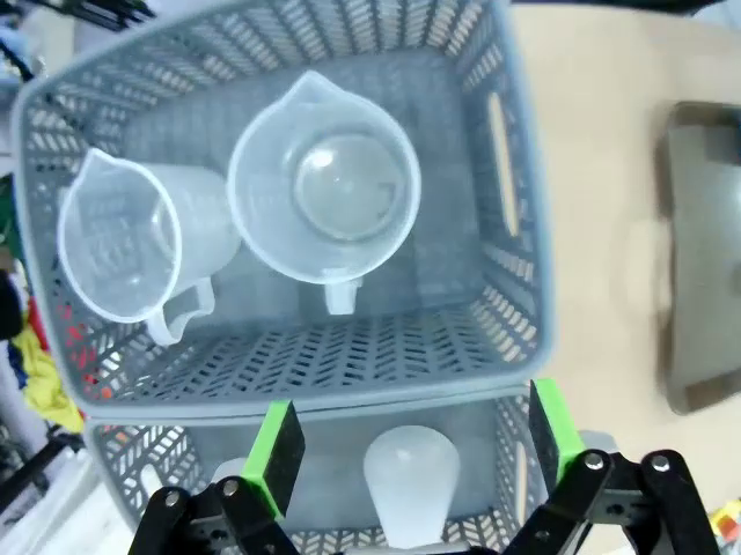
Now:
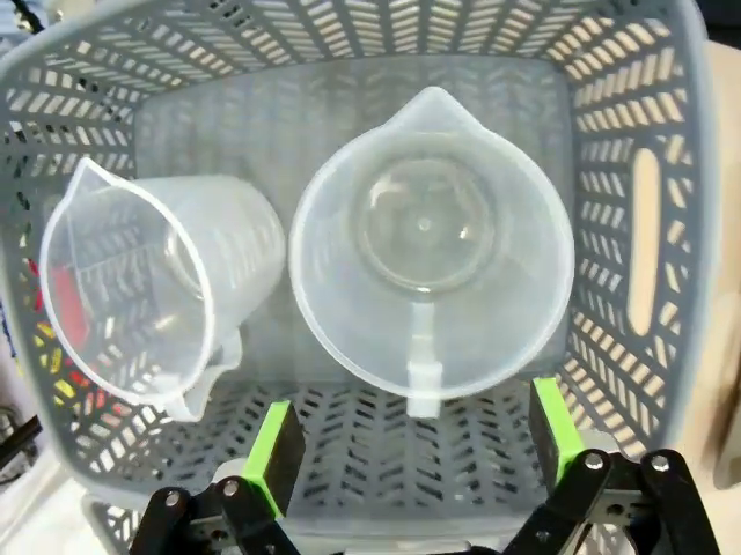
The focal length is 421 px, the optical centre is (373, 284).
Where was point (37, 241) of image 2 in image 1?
[56, 215]
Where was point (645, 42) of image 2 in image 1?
[478, 15]
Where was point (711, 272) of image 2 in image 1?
[539, 164]
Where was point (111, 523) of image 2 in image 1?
[110, 456]
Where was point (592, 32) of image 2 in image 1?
[451, 15]
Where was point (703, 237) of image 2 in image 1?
[526, 140]
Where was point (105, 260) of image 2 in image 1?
[107, 231]
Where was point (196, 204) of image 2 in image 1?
[170, 175]
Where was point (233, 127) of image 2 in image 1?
[198, 131]
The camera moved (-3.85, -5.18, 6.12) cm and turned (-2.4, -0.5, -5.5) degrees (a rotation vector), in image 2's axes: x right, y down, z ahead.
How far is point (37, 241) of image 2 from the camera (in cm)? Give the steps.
Match in image 1: (56, 215)
Lens distortion: too large to triangulate
Depth ≈ 16.2 cm
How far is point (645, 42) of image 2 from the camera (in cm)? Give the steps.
Match in image 1: (478, 15)
Lens distortion: too large to triangulate
Depth ≈ 12.6 cm
